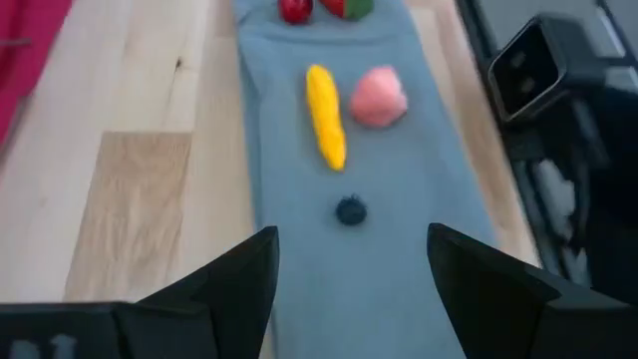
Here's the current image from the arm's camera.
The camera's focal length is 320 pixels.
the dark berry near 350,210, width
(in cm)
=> roughly 1.5 centimeters
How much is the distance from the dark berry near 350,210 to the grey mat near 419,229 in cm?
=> roughly 3.7 centimeters
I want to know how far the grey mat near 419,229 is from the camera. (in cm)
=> roughly 16.4 centimeters
